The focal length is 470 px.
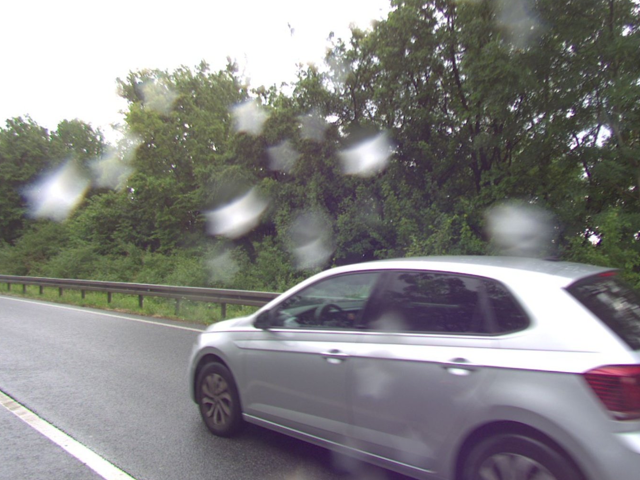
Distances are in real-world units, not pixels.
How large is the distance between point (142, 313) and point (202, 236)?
760 centimetres

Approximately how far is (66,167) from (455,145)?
30.7 metres

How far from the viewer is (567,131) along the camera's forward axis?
28.6 feet

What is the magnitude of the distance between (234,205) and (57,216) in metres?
16.7

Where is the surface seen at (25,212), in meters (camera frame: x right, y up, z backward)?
(-19.07, 1.73, -31.98)

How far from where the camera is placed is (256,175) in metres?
18.0

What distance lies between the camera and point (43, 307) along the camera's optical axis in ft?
50.4

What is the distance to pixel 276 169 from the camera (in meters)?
18.2

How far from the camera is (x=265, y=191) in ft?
54.1

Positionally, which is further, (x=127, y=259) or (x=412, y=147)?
(x=127, y=259)

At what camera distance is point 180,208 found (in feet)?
61.1

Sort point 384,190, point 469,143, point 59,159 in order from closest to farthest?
point 469,143, point 384,190, point 59,159

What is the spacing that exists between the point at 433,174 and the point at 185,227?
12.6m

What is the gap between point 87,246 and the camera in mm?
22900

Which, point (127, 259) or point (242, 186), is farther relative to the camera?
point (127, 259)

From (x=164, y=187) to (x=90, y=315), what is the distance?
7.23 meters

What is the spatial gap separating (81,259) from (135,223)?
106 inches

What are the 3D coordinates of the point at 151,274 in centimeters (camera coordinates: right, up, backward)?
(-621, -126, -1791)

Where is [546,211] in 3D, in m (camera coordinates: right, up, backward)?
(4.22, 0.51, -8.64)

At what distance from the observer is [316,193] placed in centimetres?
1254

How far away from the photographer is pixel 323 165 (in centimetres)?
1539

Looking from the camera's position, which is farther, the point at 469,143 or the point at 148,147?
the point at 148,147

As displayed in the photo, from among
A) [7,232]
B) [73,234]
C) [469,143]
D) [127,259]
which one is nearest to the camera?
[469,143]
